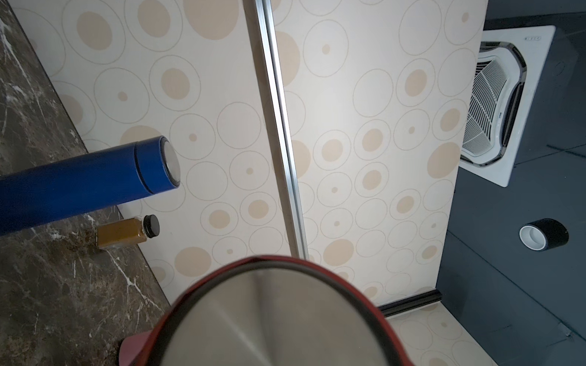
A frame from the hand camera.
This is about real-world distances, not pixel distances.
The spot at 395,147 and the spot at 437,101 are 5.7 in apart.
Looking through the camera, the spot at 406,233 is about 34.1 in away.
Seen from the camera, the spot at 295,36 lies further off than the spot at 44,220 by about 11.0 in.
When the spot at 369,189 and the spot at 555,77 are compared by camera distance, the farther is the spot at 555,77.
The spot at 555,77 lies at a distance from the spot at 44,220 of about 94.6 in.
